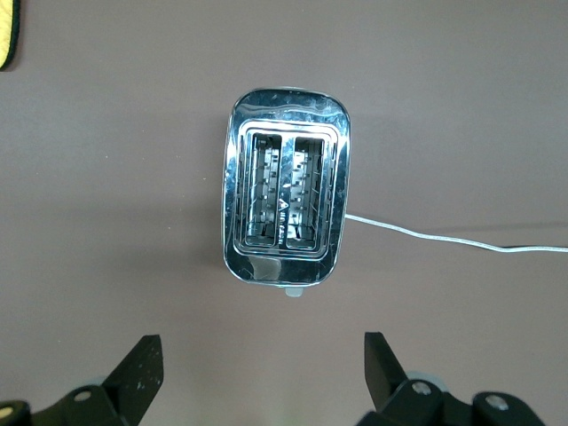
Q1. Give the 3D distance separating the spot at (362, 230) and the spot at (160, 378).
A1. approx 50.6 cm

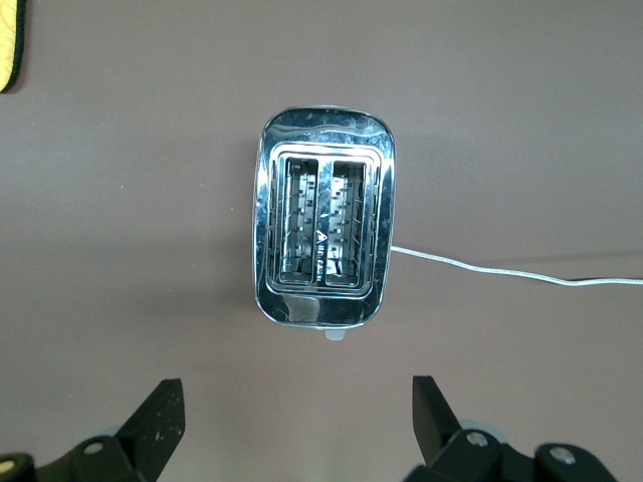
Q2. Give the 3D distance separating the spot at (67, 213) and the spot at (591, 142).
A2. approx 82.4 cm

